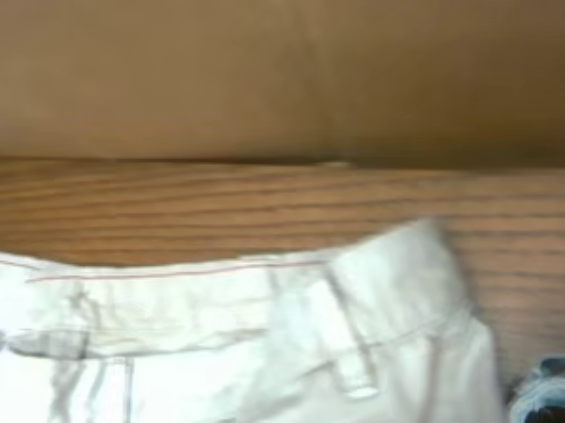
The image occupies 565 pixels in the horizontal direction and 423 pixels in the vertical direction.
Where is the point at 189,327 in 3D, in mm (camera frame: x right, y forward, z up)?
(-48, 313, -60)

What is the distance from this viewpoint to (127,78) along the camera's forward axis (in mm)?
272

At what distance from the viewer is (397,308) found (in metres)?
0.29

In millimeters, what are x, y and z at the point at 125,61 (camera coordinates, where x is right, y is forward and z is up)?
(-68, 260, 65)

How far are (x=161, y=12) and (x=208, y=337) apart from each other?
0.16m

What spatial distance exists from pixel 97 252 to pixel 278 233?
108 millimetres

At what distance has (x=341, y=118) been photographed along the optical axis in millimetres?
289

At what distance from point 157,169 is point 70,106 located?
70 millimetres

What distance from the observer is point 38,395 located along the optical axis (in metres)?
0.32

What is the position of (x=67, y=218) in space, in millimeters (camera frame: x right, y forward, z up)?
(-131, 363, -4)

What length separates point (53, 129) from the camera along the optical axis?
337 millimetres

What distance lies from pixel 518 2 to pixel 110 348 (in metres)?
0.25

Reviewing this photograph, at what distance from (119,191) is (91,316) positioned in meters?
0.08

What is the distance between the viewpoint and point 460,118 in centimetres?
27.8

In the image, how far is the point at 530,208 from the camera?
29.8cm

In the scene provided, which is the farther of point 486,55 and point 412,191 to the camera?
point 412,191

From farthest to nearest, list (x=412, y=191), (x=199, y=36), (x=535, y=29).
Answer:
(x=412, y=191), (x=199, y=36), (x=535, y=29)

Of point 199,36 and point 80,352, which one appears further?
point 80,352

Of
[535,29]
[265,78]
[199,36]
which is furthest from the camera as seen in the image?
[265,78]

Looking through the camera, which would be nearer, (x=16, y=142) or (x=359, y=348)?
(x=359, y=348)

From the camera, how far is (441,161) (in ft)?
1.05

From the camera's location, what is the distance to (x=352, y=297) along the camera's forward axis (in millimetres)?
291

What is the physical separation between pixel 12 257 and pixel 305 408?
0.657 feet
